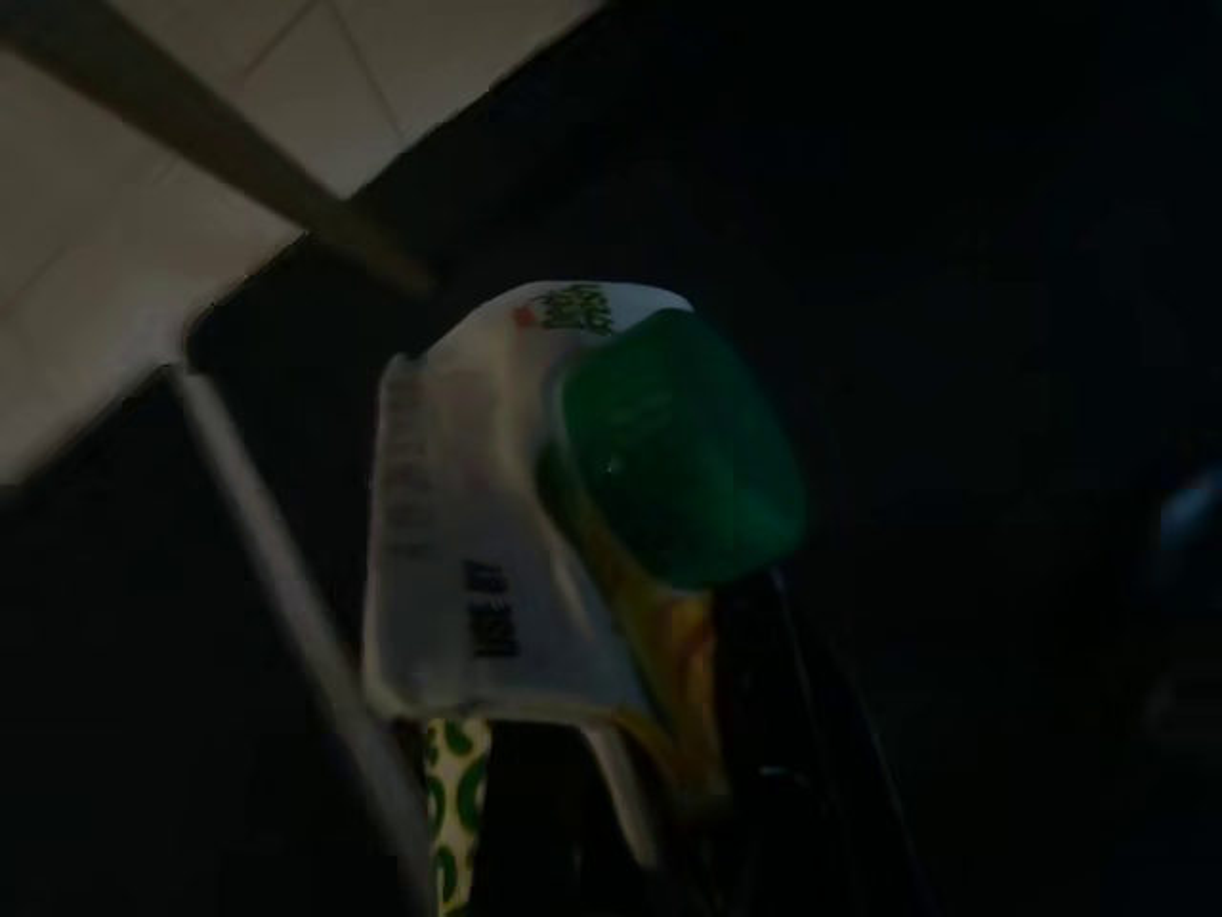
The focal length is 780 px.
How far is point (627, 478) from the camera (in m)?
0.073
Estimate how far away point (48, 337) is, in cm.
81.7
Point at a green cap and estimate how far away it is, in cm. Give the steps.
Pixel: (676, 449)
Edge pixels: (615, 341), (750, 572)
Size in the image = sqrt((750 - 615)^2 + (572 - 341)^2) = 268 px
Actual size ≈ 2.7 cm
Distance = focal length * actual size / size in the image = 780 * 2.7 / 268 = 7.9 cm
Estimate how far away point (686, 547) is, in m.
0.075
